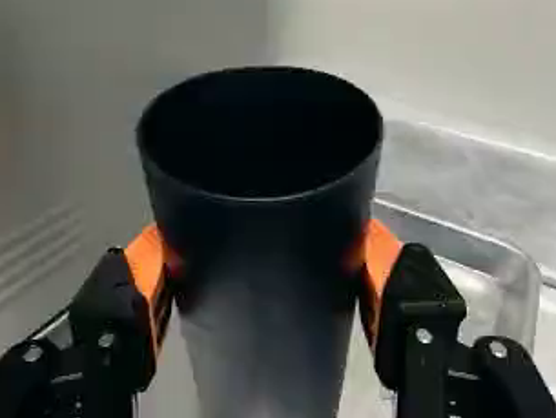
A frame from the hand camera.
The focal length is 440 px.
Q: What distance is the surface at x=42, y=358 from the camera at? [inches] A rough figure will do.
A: 5 in from the camera.
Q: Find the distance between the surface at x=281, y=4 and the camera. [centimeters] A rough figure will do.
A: Around 39 cm.
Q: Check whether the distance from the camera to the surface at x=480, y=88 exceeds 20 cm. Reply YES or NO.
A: YES
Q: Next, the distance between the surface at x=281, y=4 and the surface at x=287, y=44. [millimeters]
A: It's about 38 mm.
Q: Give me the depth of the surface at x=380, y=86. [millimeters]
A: Its depth is about 383 mm.
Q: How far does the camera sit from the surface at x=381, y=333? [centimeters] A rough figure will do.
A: Depth: 14 cm.
